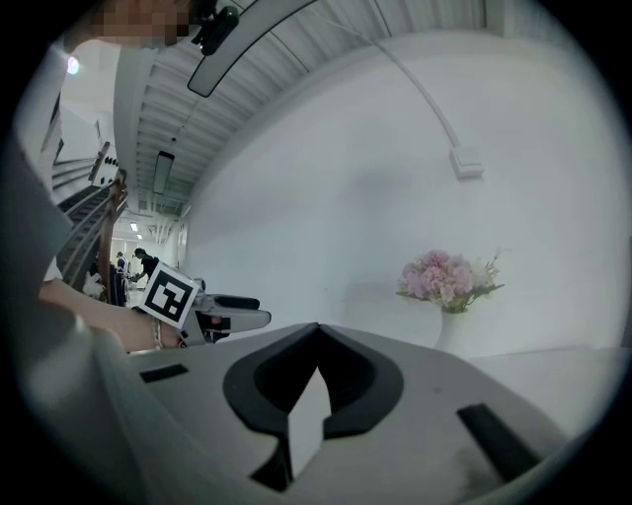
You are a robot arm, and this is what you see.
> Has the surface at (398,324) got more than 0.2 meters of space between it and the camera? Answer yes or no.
yes
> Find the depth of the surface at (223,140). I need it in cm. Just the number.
147.8
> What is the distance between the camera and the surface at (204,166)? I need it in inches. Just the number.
73.7
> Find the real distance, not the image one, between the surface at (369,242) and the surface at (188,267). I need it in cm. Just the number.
252.1
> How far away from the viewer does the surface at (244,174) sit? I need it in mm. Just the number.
1013
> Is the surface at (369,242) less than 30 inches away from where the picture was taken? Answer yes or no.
yes
